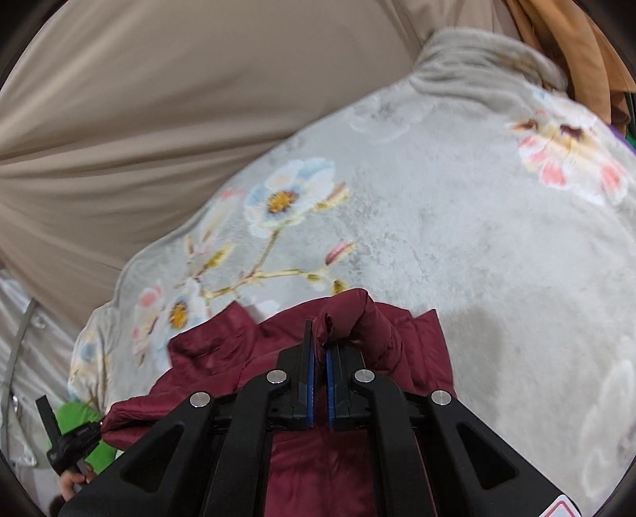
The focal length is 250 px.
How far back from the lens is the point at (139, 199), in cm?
43.4 centimetres
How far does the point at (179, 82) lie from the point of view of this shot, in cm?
27.9 centimetres
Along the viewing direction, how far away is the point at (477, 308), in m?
0.185 metres
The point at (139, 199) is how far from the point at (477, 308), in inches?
25.4 inches
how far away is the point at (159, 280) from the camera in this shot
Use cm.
54.5 centimetres
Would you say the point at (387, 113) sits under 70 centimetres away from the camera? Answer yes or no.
yes
